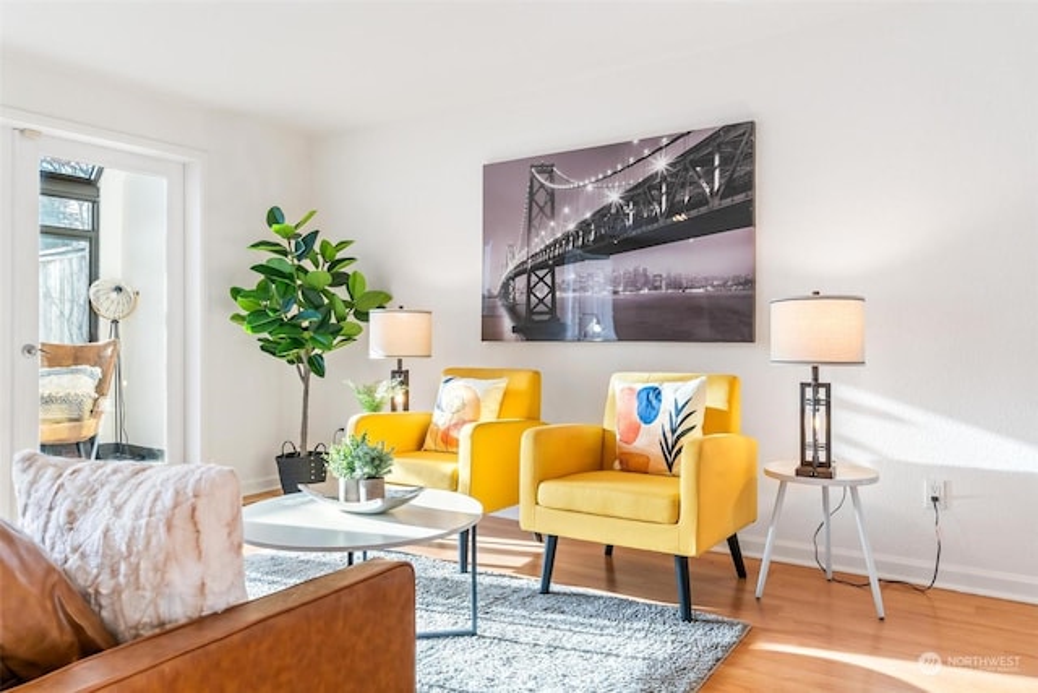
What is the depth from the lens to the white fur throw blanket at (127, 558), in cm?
104.1
